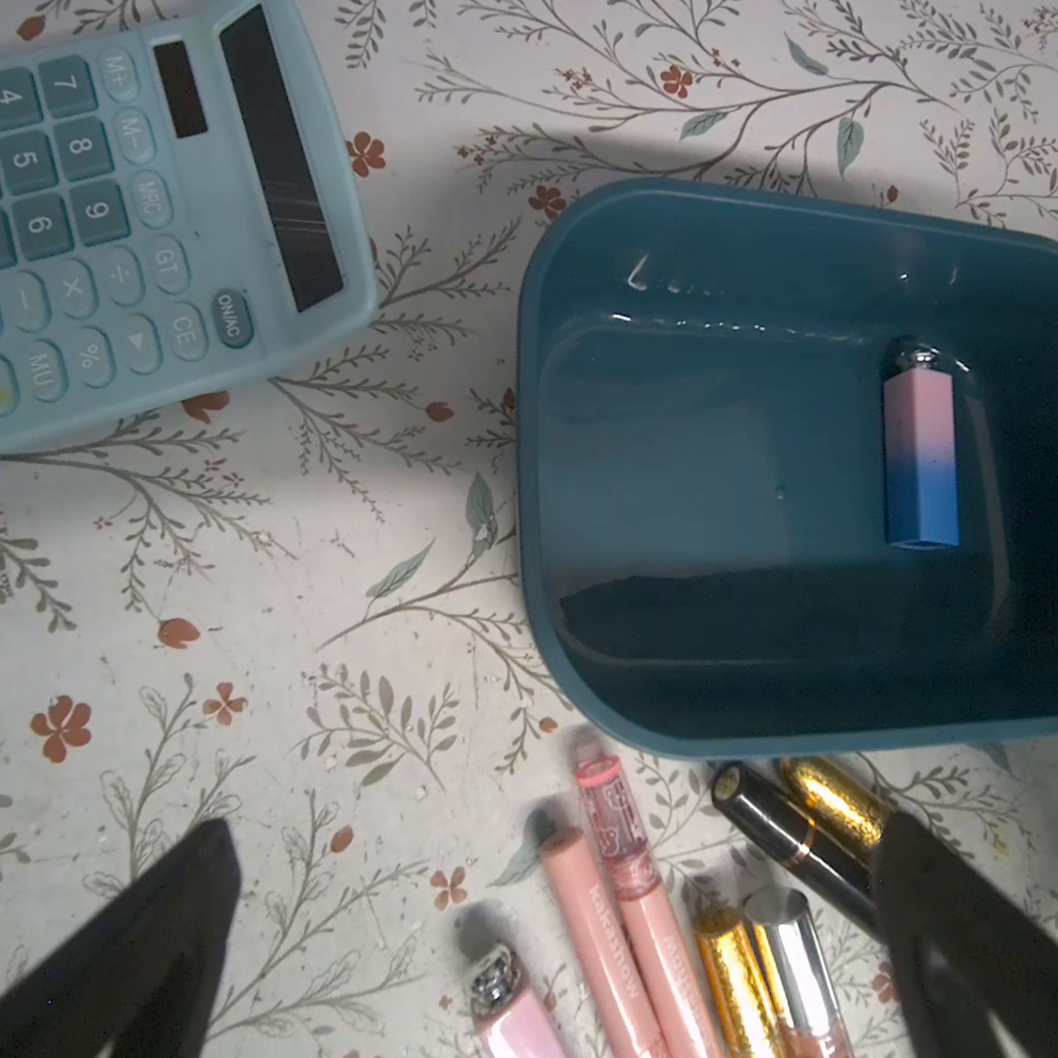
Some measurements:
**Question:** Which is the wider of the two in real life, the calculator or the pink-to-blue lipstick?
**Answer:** calculator

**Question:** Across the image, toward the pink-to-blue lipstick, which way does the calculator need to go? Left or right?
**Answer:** right

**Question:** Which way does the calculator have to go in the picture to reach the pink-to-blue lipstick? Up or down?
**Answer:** down

